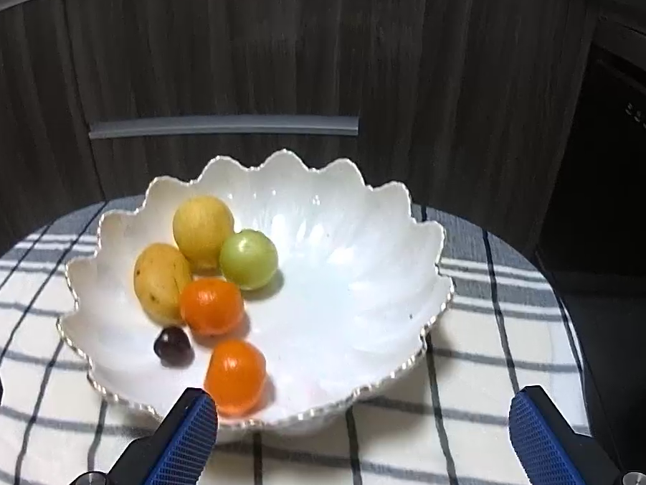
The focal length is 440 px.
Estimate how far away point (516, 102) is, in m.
0.75
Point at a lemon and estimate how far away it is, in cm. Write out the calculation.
Location: (202, 222)
Endpoints: (187, 258), (215, 197)
Apparent size = sqrt((215 - 187)^2 + (258 - 197)^2) = 67 px
Physical size ≈ 5.6 cm
Distance from the camera = focal length * physical size / apparent size = 440 * 5.6 / 67 = 36.8 cm
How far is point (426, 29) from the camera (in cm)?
67.4
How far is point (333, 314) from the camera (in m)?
0.35
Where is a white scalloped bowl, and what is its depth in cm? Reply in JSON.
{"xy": [357, 293], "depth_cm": 36.0}
